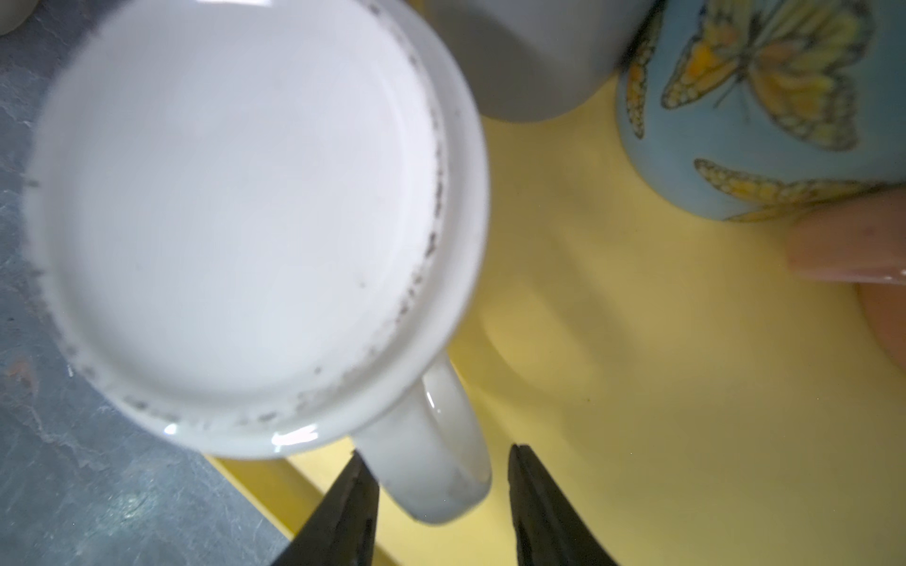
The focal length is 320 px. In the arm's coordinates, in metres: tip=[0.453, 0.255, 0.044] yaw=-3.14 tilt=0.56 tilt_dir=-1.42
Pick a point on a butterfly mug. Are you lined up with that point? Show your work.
Butterfly mug: at (762, 91)
Going straight down, the gripper lands at: (446, 425)
Gap right in the picture ≈ 0.072 m
Gap up in the picture ≈ 0.087 m
Picture right, in the arm's axes = (cos(yaw), sin(yaw)) = (cos(-3.14), sin(-3.14)) = (-1.000, -0.002)
Picture up, in the arm's axes = (-sin(yaw), cos(yaw)) = (0.002, -1.000)
Move = gap right × picture right + gap up × picture up = 0.072 × (-1.000, -0.002) + 0.087 × (0.002, -1.000) = (-0.072, -0.087) m
New position = tip + move = (0.453, 0.255) + (-0.072, -0.087) = (0.381, 0.168) m
Distance to move = √((-0.072)² + (-0.087)²) = 0.113 m
Lined up (within 0.02 m)? 0.113 ≥ 0.02, so no
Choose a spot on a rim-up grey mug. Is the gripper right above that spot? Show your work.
Rim-up grey mug: at (536, 52)
Going straight down, the gripper lands at: (446, 425)
Gap right in the picture ≈ 0.030 m
Gap up in the picture ≈ 0.117 m
Picture right, in the arm's axes = (cos(yaw), sin(yaw)) = (cos(-3.14), sin(-3.14)) = (-1.000, -0.002)
Picture up, in the arm's axes = (-sin(yaw), cos(yaw)) = (0.002, -1.000)
Move = gap right × picture right + gap up × picture up = 0.030 × (-1.000, -0.002) + 0.117 × (0.002, -1.000) = (-0.030, -0.117) m
New position = tip + move = (0.453, 0.255) + (-0.030, -0.117) = (0.423, 0.138) m
Distance to move = √((-0.030)² + (-0.117)²) = 0.121 m
Lined up (within 0.02 m)? 0.121 ≥ 0.02, so no
